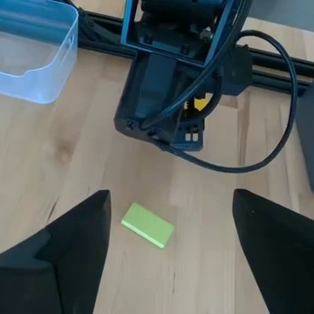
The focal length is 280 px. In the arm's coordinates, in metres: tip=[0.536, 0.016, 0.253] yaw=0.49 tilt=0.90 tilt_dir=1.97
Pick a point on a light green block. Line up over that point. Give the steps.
Light green block: pixel (148, 226)
Going straight down, the gripper lands at: (134, 284)
Error right in the picture ≈ 0.014 m
Error up in the picture ≈ 0.065 m
Picture right, in the arm's axes = (cos(yaw), sin(yaw)) = (cos(0.49), sin(0.49)) = (0.882, 0.471)
Picture up, in the arm's axes = (-sin(yaw), cos(yaw)) = (-0.471, 0.882)
Move = error right * picture right + error up * picture up = 0.014 * (0.882, 0.471) + 0.065 * (-0.471, 0.882) = (-0.018, 0.064) m
Goal = tip + move = (0.536, 0.016) + (-0.018, 0.064) = (0.518, 0.080) m
Distance to move = sqrt((-0.018)^2 + 0.064^2) = 0.066 m
Lined up before moving (within 0.02 m)? 0.066 >= 0.02, so no
